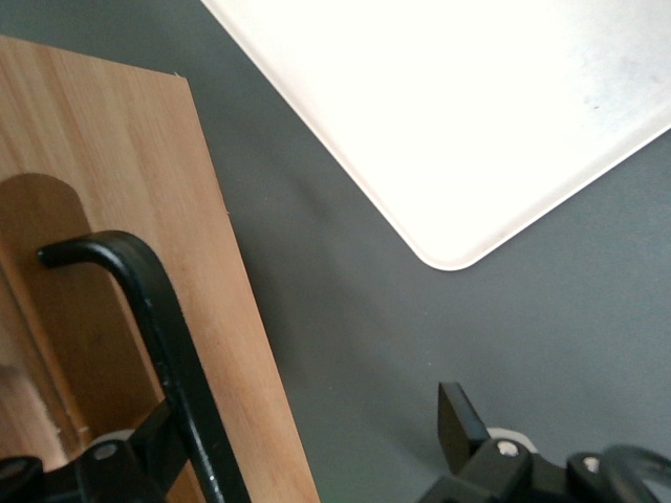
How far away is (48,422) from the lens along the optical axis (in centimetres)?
11.3

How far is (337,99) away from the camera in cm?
35.0

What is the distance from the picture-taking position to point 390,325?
0.403 meters

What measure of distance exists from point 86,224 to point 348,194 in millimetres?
259

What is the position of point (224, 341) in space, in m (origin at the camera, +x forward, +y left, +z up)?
(0.193, 0.055, -0.043)

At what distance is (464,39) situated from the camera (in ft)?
1.025

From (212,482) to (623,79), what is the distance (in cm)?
36.0

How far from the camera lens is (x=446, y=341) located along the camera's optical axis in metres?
0.392

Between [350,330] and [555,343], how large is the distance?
192 millimetres

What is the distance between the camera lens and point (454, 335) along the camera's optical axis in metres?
0.388

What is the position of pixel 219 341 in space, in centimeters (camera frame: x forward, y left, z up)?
(19.0, 5.7, -4.2)

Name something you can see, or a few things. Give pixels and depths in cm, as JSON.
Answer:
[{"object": "black handle", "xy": [157, 314], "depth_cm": 10.9}]

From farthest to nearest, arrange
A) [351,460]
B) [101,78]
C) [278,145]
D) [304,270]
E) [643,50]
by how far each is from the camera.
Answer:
[351,460] > [304,270] > [278,145] > [643,50] > [101,78]

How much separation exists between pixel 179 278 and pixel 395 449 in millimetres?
364

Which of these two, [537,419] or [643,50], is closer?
[643,50]

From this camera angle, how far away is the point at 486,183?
0.339m

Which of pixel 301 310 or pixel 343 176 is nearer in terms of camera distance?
pixel 343 176

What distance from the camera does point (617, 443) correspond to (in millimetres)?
378
